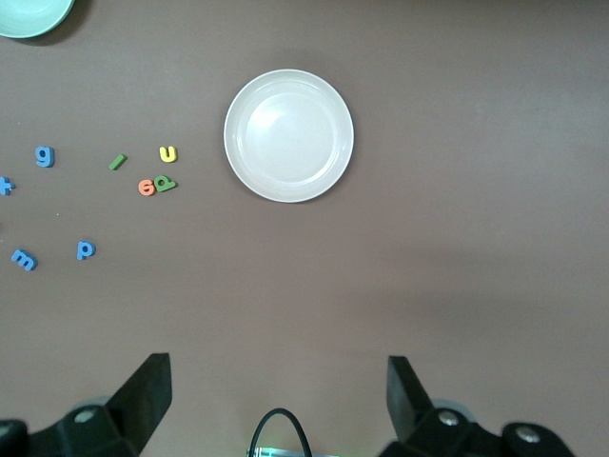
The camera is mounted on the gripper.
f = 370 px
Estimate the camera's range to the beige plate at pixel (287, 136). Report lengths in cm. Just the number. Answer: 58.2
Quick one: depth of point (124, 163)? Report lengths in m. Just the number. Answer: 0.603
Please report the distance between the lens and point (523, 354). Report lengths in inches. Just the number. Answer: 25.5
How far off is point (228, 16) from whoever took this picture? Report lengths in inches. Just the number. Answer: 21.8
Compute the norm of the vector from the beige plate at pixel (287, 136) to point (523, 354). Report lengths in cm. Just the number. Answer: 55.9
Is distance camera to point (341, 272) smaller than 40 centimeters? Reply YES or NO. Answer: NO
